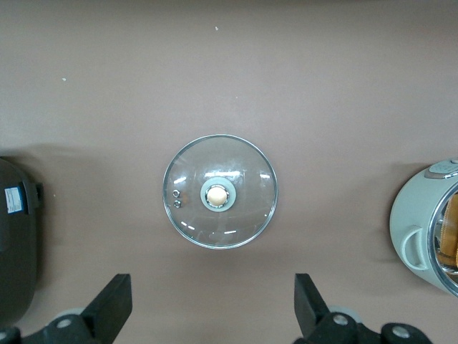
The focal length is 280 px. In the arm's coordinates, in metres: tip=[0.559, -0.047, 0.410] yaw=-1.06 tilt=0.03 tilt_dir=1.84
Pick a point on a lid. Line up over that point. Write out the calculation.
Lid: at (222, 193)
Spot straight below the gripper: (232, 190)
Gap right in the picture ≈ -0.019 m
Gap up in the picture ≈ -0.004 m
Picture right, in the arm's axes = (cos(yaw), sin(yaw)) = (cos(-1.06), sin(-1.06)) = (0.489, -0.872)
Picture up, in the arm's axes = (-sin(yaw), cos(yaw)) = (0.872, 0.489)
Move = gap right · picture right + gap up · picture up = -0.019 · (0.489, -0.872) + (-0.004) · (0.872, 0.489) = (-0.013, 0.015) m
New position = tip + move = (0.559, -0.047) + (-0.013, 0.015) = (0.546, -0.032) m
Distance to move = √((-0.013)² + 0.015²) = 0.01985 m
Lined up before the move (within 0.02 m)? 0.01985 < 0.02, so yes
